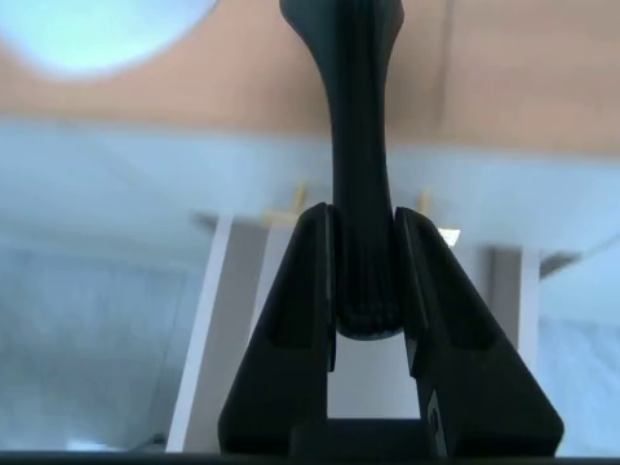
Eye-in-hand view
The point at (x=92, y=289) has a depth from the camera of 113.0 cm.
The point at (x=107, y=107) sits 26.4 cm from the camera.
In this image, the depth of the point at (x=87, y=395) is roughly 103.5 cm.
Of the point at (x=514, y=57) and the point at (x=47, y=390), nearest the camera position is the point at (x=514, y=57).
